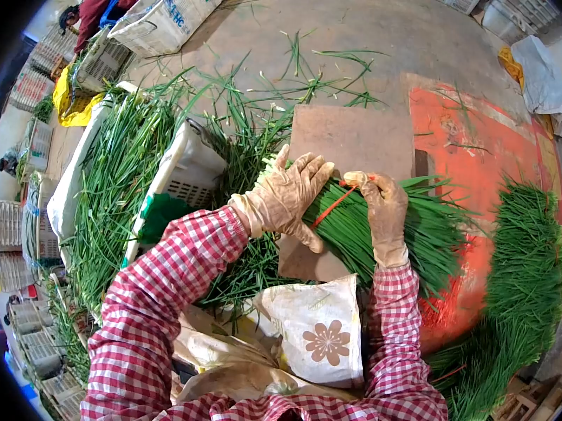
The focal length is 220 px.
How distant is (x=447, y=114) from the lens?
604mm

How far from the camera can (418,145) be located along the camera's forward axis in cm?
62.7

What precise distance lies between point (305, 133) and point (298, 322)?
1.157 feet

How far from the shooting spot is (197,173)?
544 millimetres

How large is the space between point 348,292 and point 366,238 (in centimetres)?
9.7

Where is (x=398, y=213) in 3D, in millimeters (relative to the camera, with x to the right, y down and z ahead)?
(159, 4, 263)

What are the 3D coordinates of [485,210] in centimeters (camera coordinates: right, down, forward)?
(78.4, -0.1, 55.2)

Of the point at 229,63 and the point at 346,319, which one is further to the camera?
the point at 229,63

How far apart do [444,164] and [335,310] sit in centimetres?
68.8

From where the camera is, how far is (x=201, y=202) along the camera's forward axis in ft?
2.077

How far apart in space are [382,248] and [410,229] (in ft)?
0.320

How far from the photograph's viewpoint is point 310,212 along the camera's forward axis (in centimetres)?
34.0

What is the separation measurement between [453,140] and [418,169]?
341 mm

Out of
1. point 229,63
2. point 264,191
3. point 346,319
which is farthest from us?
point 229,63

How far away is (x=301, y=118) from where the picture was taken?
16.90 inches

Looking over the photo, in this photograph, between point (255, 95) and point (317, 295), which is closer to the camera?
point (317, 295)

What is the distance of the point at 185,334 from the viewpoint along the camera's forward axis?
35.3 centimetres

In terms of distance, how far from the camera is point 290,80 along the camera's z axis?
72.6 centimetres

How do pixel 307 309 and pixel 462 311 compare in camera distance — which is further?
pixel 462 311

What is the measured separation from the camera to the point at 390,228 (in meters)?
0.264

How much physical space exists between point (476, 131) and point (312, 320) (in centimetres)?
95.6

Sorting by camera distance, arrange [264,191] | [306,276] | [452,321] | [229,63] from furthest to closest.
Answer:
[229,63], [452,321], [306,276], [264,191]

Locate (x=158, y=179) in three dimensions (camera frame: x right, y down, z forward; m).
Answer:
(-0.255, -0.064, 0.389)
